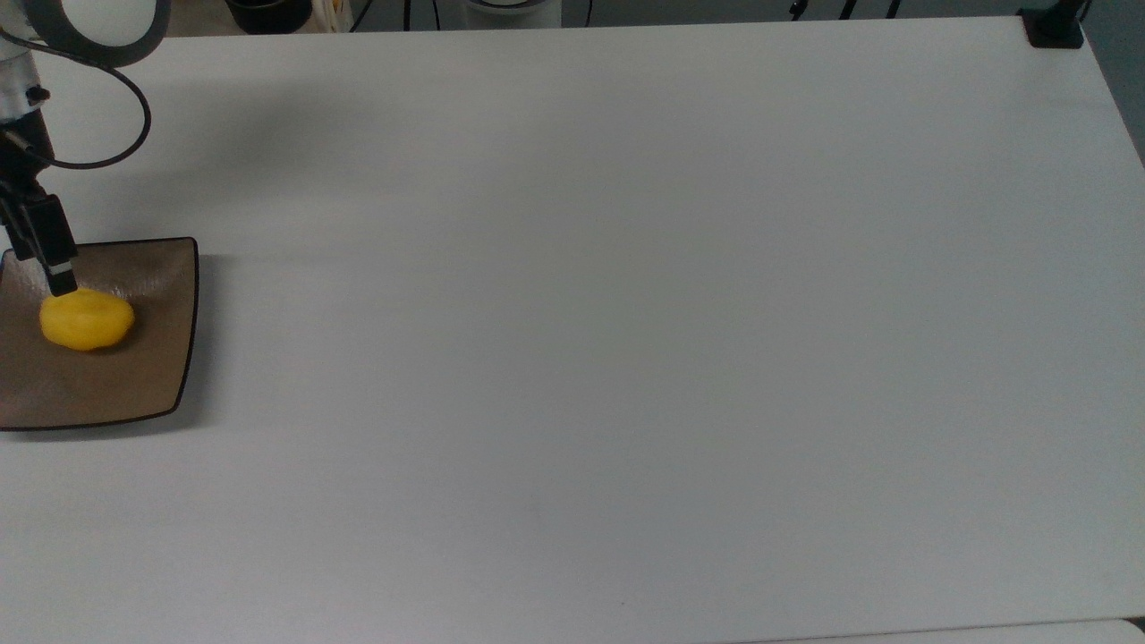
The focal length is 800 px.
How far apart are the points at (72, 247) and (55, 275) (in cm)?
3.9
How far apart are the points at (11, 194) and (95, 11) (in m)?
0.22
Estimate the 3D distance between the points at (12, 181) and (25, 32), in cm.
12.7
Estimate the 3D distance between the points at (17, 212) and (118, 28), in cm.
22.4
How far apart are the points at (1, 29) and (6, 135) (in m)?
0.09
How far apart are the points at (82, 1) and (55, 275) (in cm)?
26.9
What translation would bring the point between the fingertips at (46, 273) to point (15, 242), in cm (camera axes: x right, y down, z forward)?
-3.6, -3.1, 0.7
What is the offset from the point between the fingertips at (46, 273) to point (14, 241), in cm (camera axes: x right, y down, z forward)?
-3.7, -3.2, 0.7
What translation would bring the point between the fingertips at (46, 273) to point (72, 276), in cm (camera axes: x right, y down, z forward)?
4.3, 0.5, -2.9
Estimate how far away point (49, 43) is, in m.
0.61
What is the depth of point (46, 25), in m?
0.60
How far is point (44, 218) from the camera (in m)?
0.70
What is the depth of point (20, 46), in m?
0.66
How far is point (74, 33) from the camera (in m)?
0.60
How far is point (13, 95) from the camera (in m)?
0.67
